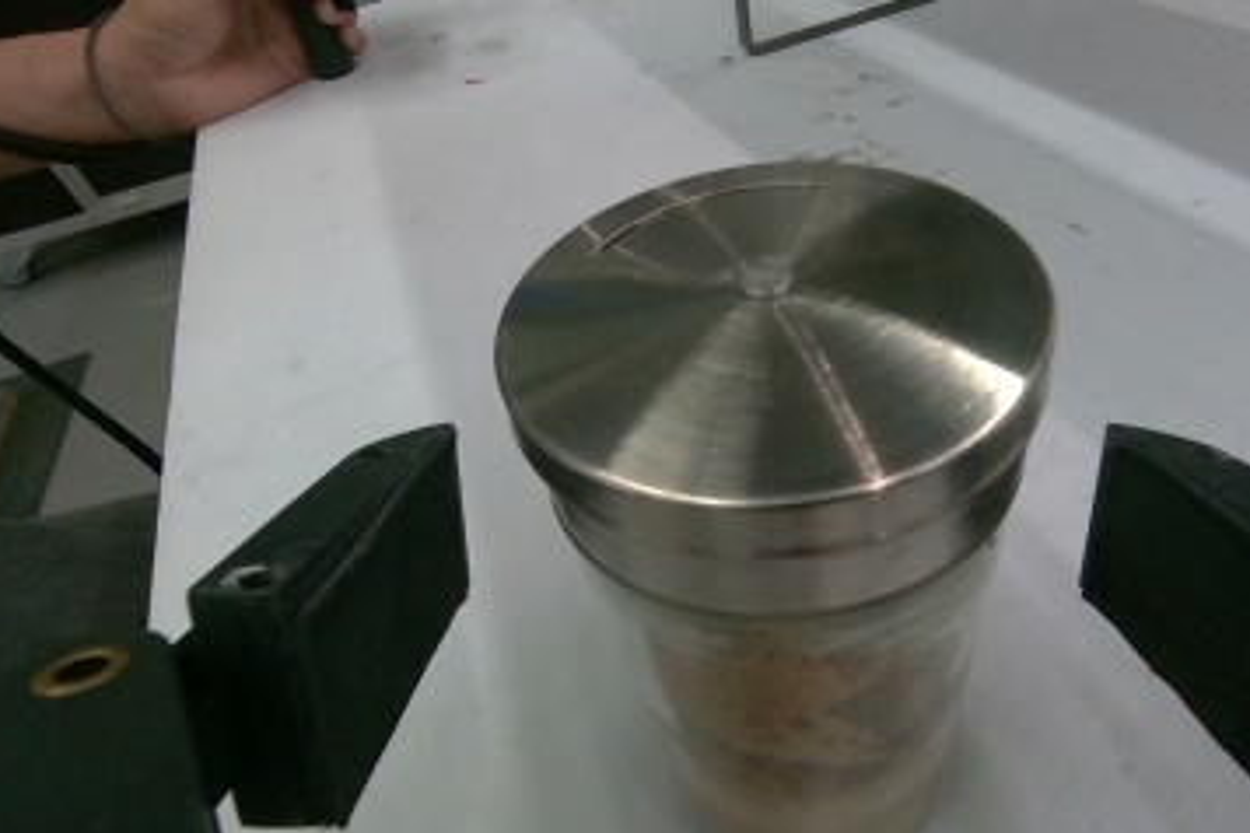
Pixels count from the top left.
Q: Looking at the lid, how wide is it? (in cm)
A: around 4.3 cm
